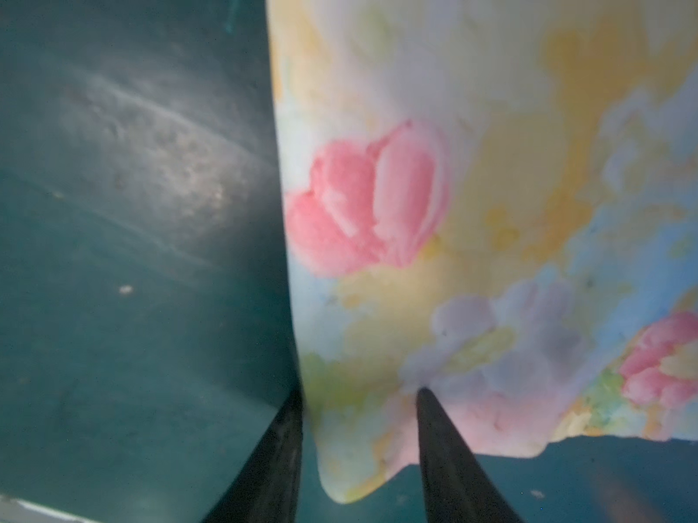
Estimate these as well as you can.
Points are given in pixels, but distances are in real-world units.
[INFO] dist point (415,419) to point (566,488): 0.120 metres.
[INFO] depth reading for point (83,471): 0.105 metres.
[INFO] point (42,455) distance to camera: 0.099 metres.
[INFO] farther of point (566,488) and point (614,225): Point (566,488).
[INFO] closer one (point (57,319), point (415,419)): Point (57,319).
[INFO] camera-to-point (81,428) distance: 0.095 metres.
